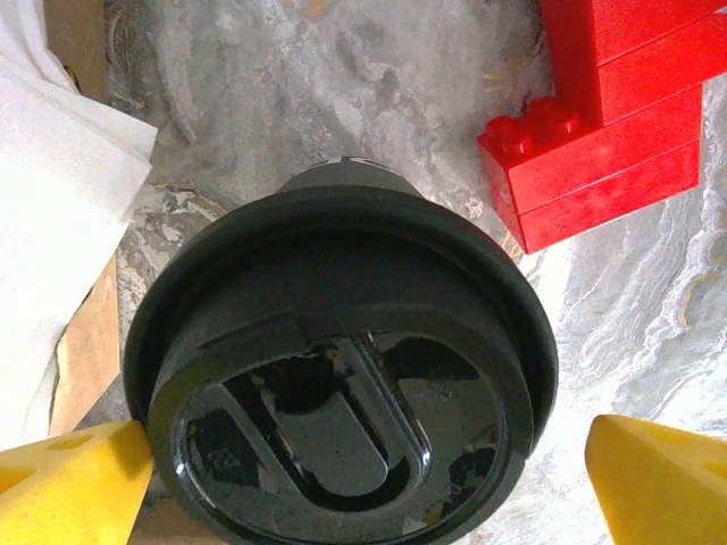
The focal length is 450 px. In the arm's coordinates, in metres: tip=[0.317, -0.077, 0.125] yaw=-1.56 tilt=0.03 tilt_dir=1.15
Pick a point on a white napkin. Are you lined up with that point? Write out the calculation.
White napkin: at (74, 156)
Spot straight below the gripper: (370, 440)
Error right in the picture ≈ -0.088 m
Error up in the picture ≈ 0.050 m
Picture right, in the arm's axes = (cos(yaw), sin(yaw)) = (cos(-1.56), sin(-1.56)) = (0.011, -1.000)
Picture up, in the arm's axes = (-sin(yaw), cos(yaw)) = (1.000, 0.011)
Move = error right × picture right + error up × picture up = -0.088 × (0.011, -1.000) + 0.050 × (1.000, 0.011) = (0.049, 0.089) m
Target = tip + move = (0.317, -0.077) + (0.049, 0.089) = (0.366, 0.012) m
Length of the move = √(0.049² + 0.089²) = 0.102 m
Lined up (within 0.02 m)? 0.102 ≥ 0.02, so no
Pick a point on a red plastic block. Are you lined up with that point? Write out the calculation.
Red plastic block: at (541, 158)
Spot straight below the gripper: (370, 440)
Error right in the picture ≈ 0.055 m
Error up in the picture ≈ 0.044 m
Picture right, in the arm's axes = (cos(yaw), sin(yaw)) = (cos(-1.56), sin(-1.56)) = (0.011, -1.000)
Picture up, in the arm's axes = (-sin(yaw), cos(yaw)) = (1.000, 0.011)
Move = error right × picture right + error up × picture up = 0.055 × (0.011, -1.000) + 0.044 × (1.000, 0.011) = (0.045, -0.055) m
Target = tip + move = (0.317, -0.077) + (0.045, -0.055) = (0.362, -0.132) m
Length of the move = √(0.045² + (-0.055)²) = 0.071 m
Lined up (within 0.02 m)? 0.071 ≥ 0.02, so no
